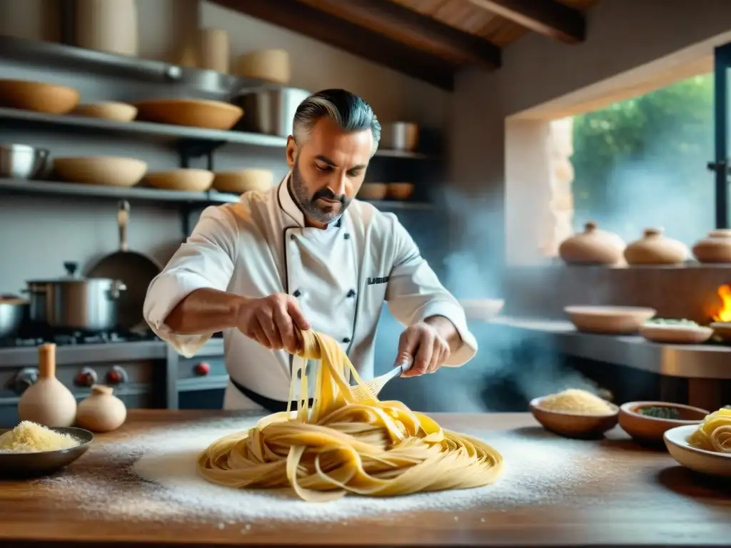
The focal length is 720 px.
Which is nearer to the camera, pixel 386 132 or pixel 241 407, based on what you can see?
pixel 241 407

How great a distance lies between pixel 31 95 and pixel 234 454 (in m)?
2.90

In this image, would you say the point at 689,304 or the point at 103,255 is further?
the point at 103,255

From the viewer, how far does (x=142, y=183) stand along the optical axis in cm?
445

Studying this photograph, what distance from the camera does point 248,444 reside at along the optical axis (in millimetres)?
1747

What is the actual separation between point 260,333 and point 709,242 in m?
2.36

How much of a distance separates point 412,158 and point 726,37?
2.46 m

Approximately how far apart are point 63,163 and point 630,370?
3.15 meters

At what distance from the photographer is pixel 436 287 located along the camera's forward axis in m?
2.54

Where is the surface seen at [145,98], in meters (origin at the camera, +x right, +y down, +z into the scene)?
(-1.40, -1.11, 4.55)

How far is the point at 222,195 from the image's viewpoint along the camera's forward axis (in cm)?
426

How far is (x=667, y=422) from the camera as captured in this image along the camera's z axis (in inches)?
73.6

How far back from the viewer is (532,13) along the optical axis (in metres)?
3.85

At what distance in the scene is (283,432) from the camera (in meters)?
1.69

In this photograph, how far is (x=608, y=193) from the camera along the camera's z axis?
4727 millimetres

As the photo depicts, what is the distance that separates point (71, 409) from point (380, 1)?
3421 mm

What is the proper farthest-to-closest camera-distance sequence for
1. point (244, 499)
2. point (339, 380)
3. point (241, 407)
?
point (241, 407) > point (339, 380) > point (244, 499)

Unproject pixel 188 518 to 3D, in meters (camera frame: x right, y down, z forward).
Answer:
(-0.33, 0.46, 1.35)

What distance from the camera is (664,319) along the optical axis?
135 inches

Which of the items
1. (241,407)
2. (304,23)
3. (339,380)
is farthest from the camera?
(304,23)

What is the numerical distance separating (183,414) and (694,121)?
3.71m

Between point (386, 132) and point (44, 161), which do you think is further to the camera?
point (386, 132)

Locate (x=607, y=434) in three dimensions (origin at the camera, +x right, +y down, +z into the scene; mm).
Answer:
(701, 465, 2076)
